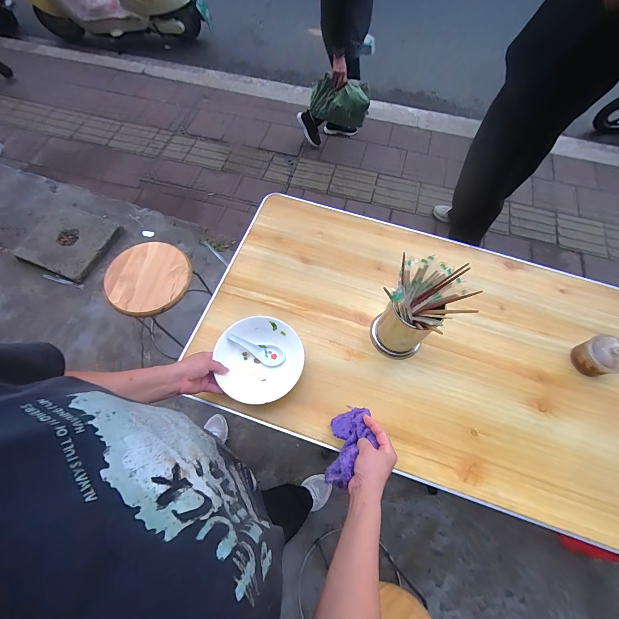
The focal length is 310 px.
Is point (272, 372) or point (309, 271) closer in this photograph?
point (272, 372)

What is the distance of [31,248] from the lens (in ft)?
5.130

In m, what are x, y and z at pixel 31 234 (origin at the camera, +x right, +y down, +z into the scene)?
(-1.395, -0.378, 1.574)

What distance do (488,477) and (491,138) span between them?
154.5cm

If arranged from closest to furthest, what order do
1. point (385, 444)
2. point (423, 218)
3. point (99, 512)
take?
point (99, 512)
point (385, 444)
point (423, 218)

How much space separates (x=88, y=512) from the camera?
18.8cm

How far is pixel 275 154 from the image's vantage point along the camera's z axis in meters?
2.287

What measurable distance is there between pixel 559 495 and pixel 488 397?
0.202m

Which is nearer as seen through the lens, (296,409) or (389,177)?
(296,409)

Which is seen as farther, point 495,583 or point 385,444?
point 495,583

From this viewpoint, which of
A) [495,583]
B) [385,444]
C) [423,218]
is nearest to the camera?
[385,444]

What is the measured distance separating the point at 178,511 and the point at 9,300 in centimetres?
190.4

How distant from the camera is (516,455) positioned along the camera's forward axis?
61.7cm

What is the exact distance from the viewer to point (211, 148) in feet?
7.659

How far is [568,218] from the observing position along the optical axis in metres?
2.067

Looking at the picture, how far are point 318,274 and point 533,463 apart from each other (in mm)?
592

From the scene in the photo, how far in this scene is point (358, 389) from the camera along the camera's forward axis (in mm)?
668

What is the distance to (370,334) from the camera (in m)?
0.718

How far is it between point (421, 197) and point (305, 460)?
1806 mm

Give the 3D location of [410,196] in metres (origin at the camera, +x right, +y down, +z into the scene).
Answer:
(0.693, -0.772, 2.144)

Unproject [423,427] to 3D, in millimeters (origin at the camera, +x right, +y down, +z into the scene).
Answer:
(231, 240, 638)

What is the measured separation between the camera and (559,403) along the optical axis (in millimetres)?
659

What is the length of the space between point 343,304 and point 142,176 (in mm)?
2209
